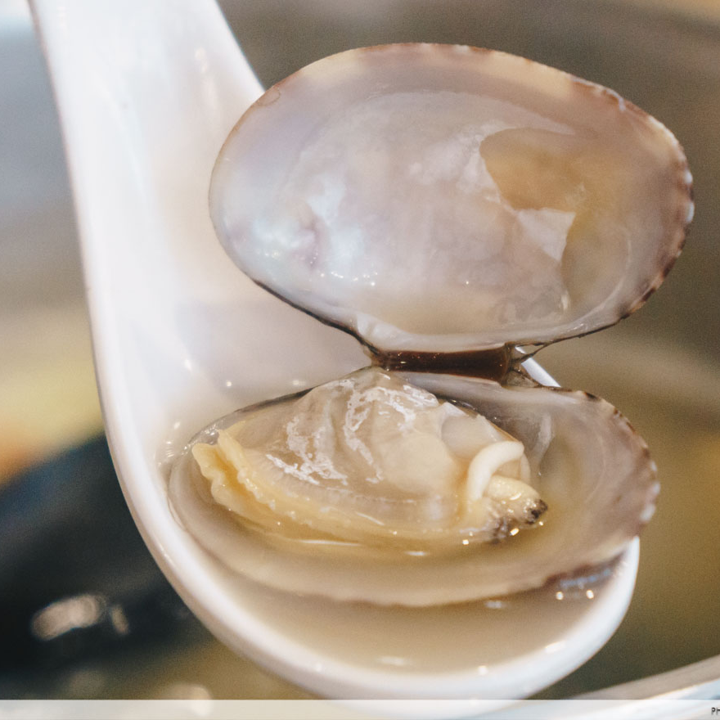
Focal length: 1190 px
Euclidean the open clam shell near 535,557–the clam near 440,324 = 1 inch
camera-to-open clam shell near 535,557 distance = 4 inches
